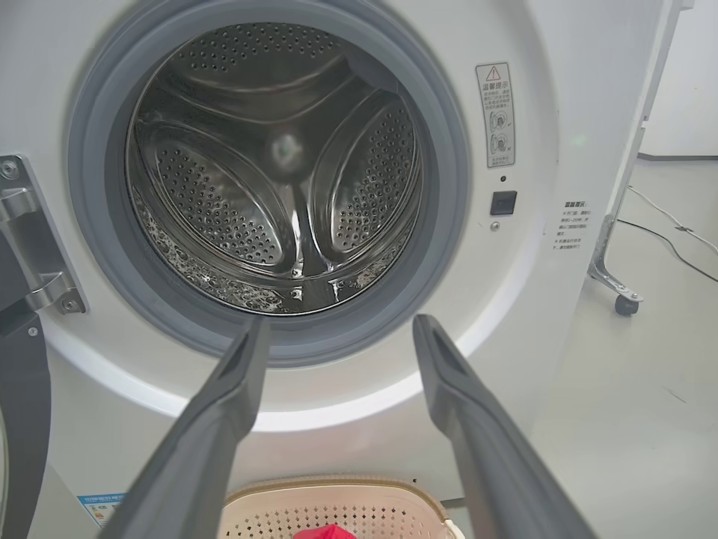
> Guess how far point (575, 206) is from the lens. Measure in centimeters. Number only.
32.6
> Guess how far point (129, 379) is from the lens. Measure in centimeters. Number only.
33.8
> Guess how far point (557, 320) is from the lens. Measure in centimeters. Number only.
38.2
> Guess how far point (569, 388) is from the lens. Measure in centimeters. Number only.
87.9
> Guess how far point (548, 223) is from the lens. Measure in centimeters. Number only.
32.9
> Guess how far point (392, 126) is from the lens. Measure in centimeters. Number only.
60.2
